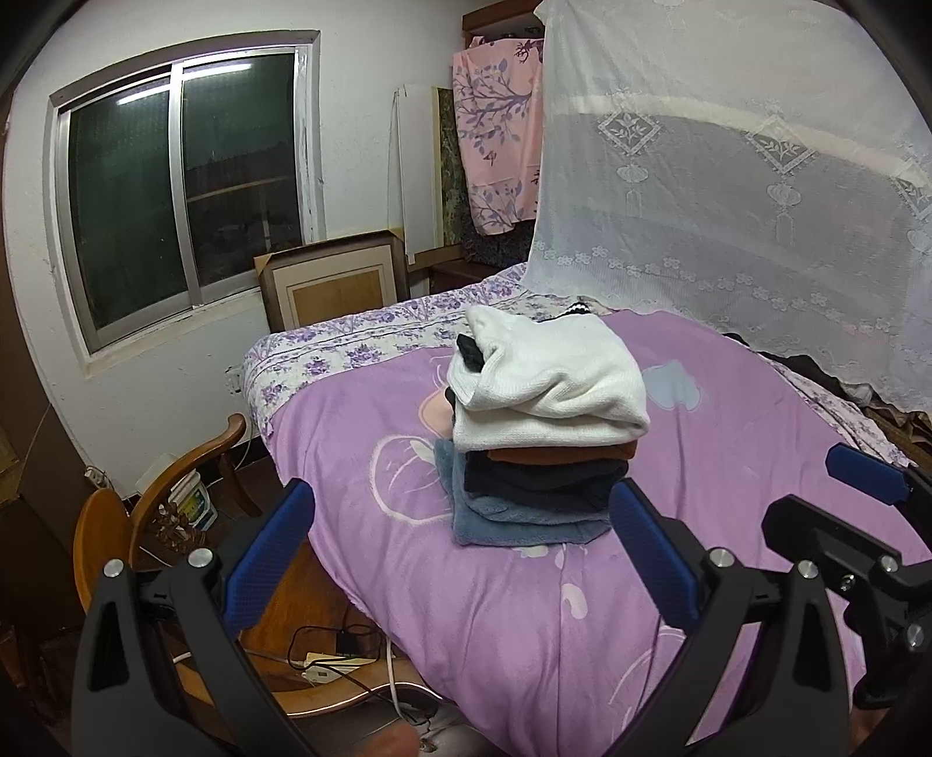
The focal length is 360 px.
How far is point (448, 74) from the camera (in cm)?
123.5
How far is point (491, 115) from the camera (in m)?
1.211
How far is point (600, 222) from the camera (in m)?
0.938
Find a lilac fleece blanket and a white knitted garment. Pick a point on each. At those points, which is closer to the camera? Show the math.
Lilac fleece blanket: at (548, 645), depth ≈ 25.4 cm
White knitted garment: at (561, 382), depth ≈ 28.6 cm
Depths: 25.4 < 28.6
Answer: lilac fleece blanket
